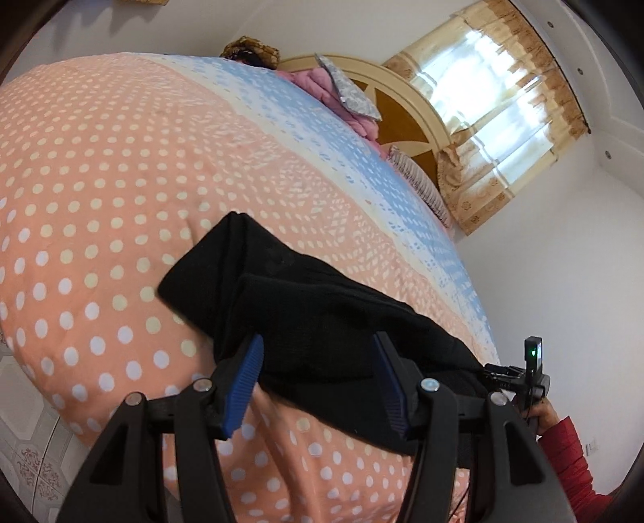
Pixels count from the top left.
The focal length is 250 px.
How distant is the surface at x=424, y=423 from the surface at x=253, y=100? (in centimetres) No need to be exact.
58 cm
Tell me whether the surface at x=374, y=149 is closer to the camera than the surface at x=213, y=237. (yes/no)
no
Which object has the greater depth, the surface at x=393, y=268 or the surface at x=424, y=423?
the surface at x=393, y=268
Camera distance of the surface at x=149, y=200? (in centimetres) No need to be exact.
15 cm
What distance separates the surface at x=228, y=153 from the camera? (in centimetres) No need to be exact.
25 cm
